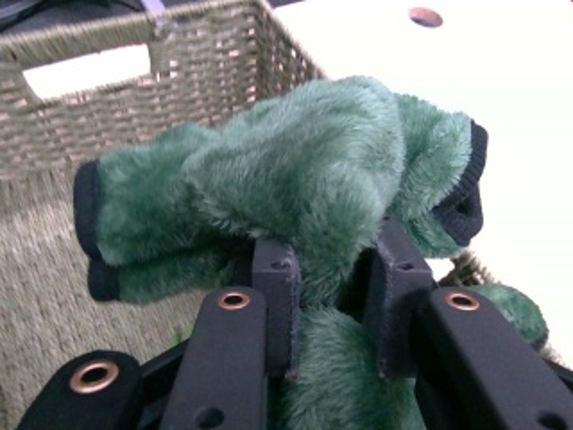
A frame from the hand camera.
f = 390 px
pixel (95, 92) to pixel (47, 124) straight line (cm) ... 4.3
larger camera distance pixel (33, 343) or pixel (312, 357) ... pixel (33, 343)
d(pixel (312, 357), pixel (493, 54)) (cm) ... 52.1
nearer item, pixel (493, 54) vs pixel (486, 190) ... pixel (486, 190)
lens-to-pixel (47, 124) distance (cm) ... 28.5
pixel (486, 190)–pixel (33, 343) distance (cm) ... 39.0
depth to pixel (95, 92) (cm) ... 28.5
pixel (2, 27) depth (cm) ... 137.5
